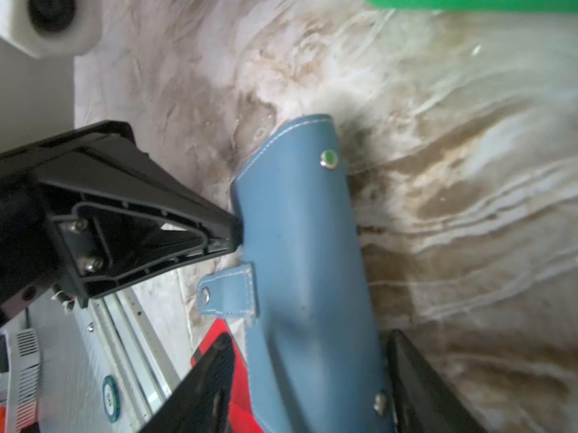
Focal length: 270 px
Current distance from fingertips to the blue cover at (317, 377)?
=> 14 millimeters
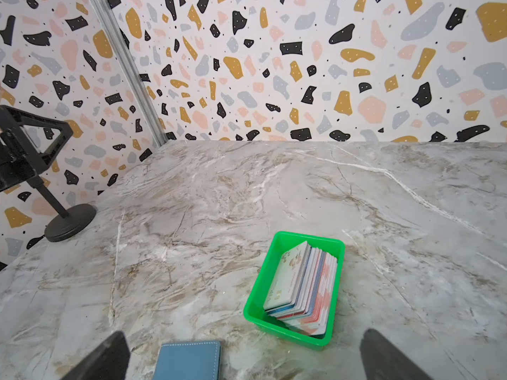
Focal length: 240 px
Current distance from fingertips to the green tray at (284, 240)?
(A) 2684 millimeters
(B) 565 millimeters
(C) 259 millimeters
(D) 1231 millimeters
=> (C) 259 millimeters
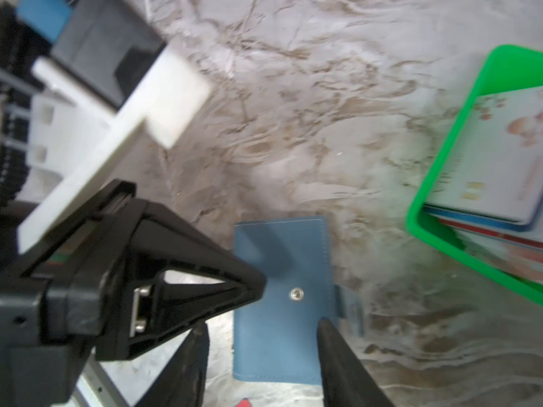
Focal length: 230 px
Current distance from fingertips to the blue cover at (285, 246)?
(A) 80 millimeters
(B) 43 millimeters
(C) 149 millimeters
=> (A) 80 millimeters
